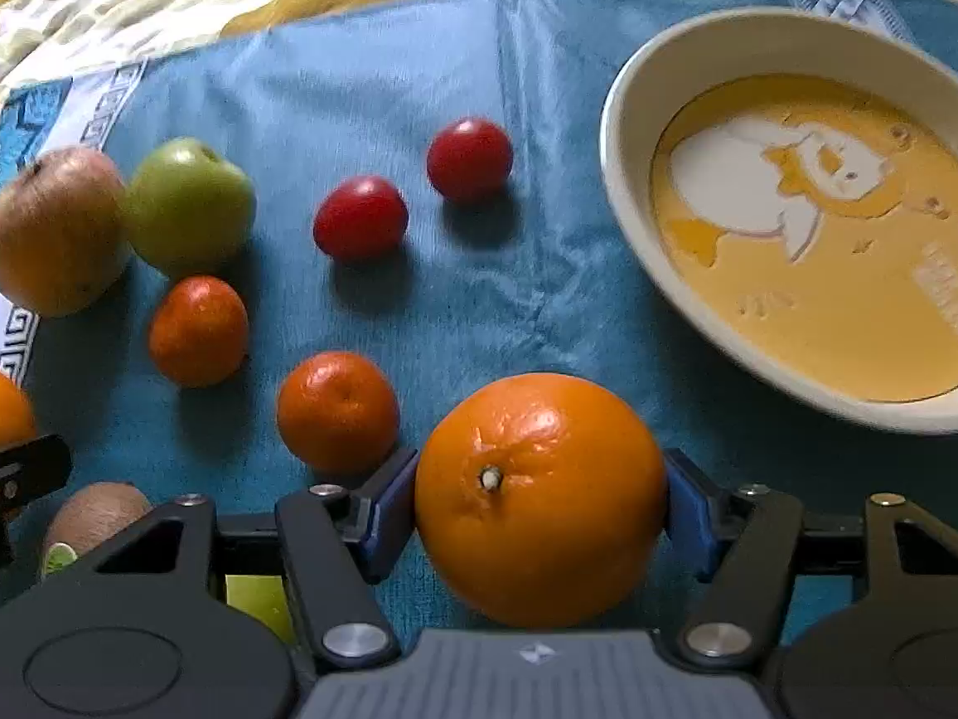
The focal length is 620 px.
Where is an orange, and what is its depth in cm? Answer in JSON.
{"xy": [542, 476], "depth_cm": 11.3}
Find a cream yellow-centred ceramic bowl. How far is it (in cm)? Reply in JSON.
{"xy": [767, 199], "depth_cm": 22.6}
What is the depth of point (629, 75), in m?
0.220
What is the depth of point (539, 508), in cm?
11.0
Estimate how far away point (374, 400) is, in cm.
17.2
